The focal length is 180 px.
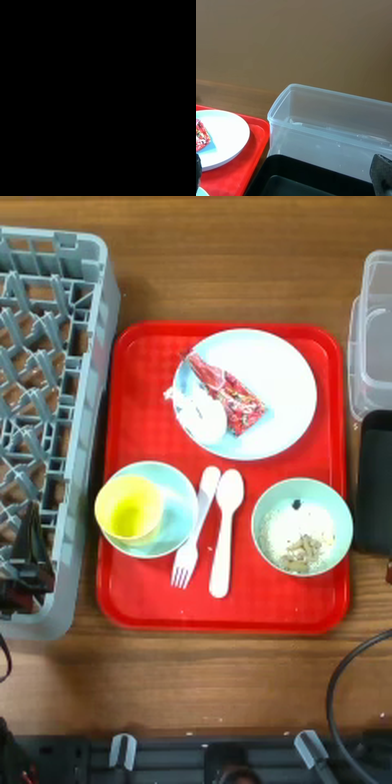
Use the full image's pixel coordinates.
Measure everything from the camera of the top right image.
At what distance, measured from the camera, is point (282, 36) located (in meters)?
0.56

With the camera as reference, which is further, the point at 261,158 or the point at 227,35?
the point at 227,35

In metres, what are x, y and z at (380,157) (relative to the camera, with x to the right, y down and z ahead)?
(0.043, 0.029, 0.089)

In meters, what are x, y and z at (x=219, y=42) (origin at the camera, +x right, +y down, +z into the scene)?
(-0.256, -0.189, 0.590)

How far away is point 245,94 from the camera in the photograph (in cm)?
57.8

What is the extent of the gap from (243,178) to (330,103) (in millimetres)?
249

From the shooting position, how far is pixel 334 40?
542mm

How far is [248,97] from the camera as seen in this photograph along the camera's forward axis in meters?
0.56

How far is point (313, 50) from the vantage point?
1.848 ft

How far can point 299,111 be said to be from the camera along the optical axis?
0.46 m

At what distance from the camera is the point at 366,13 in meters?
0.50

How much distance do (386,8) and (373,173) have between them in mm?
536

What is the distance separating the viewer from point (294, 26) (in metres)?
0.54

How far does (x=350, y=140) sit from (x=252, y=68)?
451 millimetres

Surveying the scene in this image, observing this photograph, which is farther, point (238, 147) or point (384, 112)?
point (384, 112)

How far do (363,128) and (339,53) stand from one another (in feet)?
0.81

